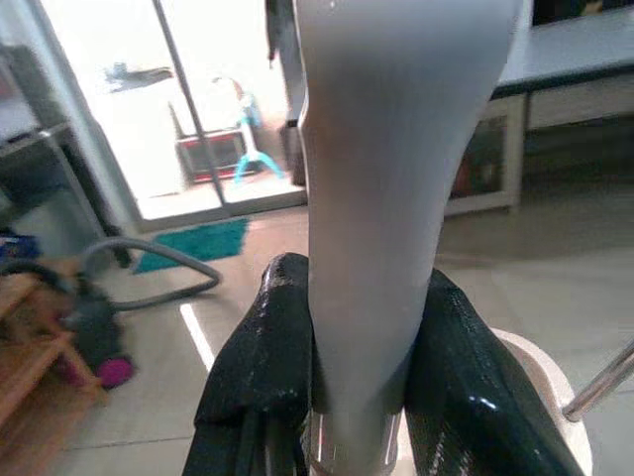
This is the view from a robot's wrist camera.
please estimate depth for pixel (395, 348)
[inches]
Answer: Looks like 2.6 inches.
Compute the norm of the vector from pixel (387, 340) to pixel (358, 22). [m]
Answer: My estimate is 0.046 meters.
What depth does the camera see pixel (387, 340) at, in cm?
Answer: Roughly 6.5 centimeters.
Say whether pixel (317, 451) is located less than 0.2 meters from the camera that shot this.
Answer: yes
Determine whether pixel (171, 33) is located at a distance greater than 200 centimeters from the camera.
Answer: no
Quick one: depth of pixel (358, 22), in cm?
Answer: It's roughly 5.1 centimeters from the lens.
